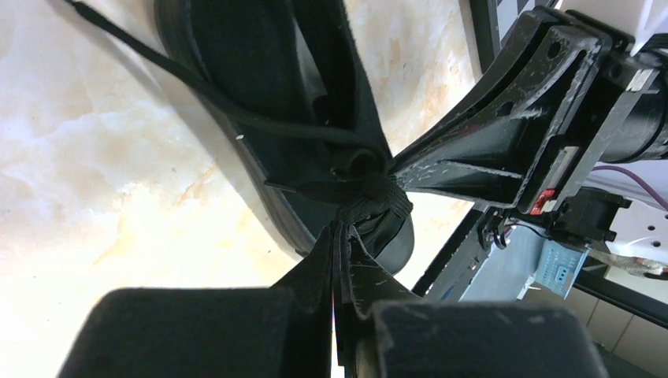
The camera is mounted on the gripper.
**When you look at this picture and think about how far things are from the camera, which would you say is nearer, point (x=111, y=119) or point (x=33, y=59)?**
point (x=33, y=59)

**Can you tell if point (x=568, y=213) is closer to the camera than point (x=68, y=242)?**
nope

**What's the camera depth reading for point (x=64, y=292) in meters? Just the number.**
0.15

**I'd like the distance from the camera to point (x=116, y=184). In meters, please. Just the number.**
0.15

**What's the depth of point (x=150, y=117) in this frame in meters? Just the number.**
0.15

**How long would a straight line from point (x=68, y=242) to point (x=116, y=184) be in meters? Just the number.**
0.03

